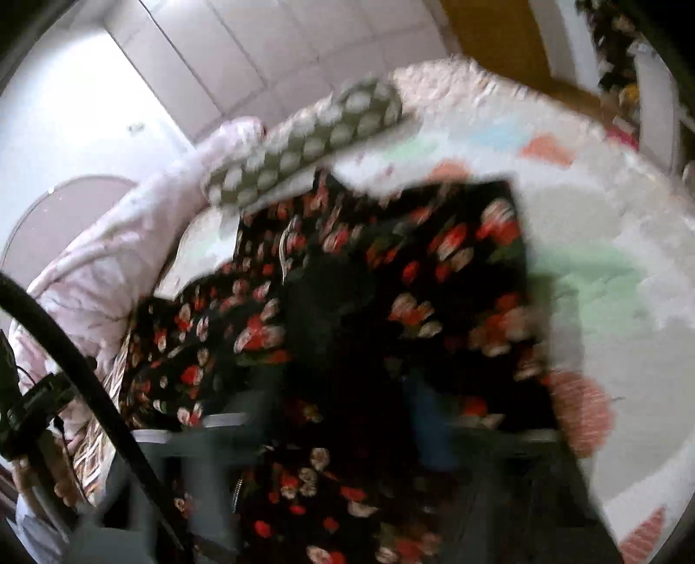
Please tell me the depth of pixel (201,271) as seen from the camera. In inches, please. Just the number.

16.7

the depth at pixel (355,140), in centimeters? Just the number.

41.3

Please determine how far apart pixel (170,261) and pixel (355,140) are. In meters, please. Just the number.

0.531

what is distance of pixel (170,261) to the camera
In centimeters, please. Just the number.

58.1

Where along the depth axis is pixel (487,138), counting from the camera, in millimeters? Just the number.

279

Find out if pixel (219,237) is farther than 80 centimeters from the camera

no

